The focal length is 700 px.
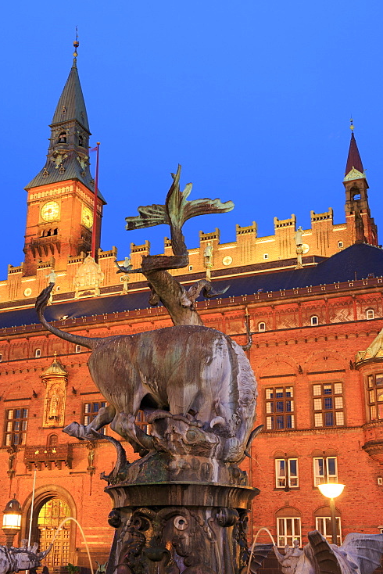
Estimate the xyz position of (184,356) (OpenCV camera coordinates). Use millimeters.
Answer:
(-83, 870, 8734)

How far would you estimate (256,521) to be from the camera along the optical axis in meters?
32.4

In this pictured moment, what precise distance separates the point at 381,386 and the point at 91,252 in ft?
93.0

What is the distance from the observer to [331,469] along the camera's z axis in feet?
106

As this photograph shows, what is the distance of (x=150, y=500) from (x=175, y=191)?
4492mm

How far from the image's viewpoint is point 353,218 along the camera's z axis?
138 ft

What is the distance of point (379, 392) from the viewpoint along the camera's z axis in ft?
105

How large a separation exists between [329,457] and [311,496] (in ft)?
6.59

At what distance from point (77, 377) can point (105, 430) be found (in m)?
5.52

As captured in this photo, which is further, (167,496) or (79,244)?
(79,244)

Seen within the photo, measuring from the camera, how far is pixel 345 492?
31.5 meters

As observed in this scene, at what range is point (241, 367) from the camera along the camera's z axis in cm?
909

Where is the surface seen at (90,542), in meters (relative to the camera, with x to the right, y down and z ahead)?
(-5.22, 13.16, 35.69)

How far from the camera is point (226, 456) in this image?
8.36 meters

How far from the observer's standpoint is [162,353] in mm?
8886

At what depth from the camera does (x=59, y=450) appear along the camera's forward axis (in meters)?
37.7

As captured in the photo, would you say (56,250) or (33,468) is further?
(56,250)

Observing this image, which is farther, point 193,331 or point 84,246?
point 84,246

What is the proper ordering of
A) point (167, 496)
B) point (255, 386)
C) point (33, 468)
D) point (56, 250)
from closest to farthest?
point (167, 496)
point (255, 386)
point (33, 468)
point (56, 250)

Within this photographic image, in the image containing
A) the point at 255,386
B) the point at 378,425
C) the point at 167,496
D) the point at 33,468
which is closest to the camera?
the point at 167,496

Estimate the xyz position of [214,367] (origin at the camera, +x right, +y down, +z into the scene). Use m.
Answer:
(0.29, 0.99, 8.70)

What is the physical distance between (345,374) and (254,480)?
21.9 ft

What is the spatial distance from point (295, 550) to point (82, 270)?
4218 centimetres
